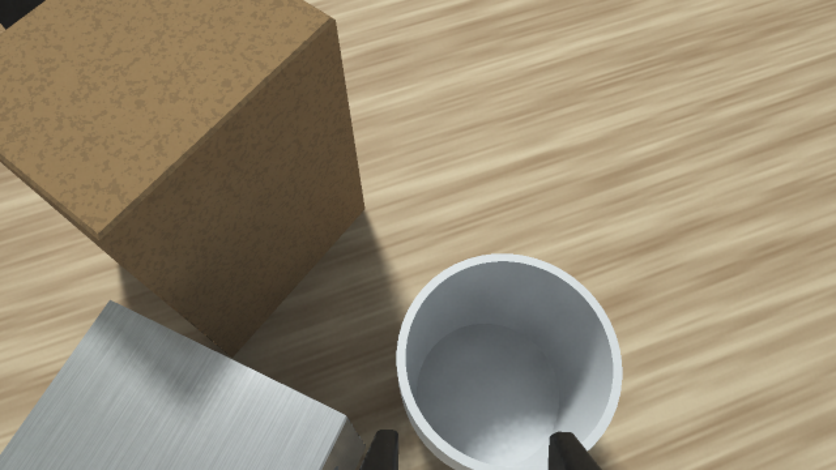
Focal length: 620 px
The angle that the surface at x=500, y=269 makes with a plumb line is 0°.
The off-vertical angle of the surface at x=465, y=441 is 90°.
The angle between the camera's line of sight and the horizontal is 65°.
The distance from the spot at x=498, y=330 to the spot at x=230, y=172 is 101 mm.
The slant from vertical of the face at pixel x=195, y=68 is 90°.
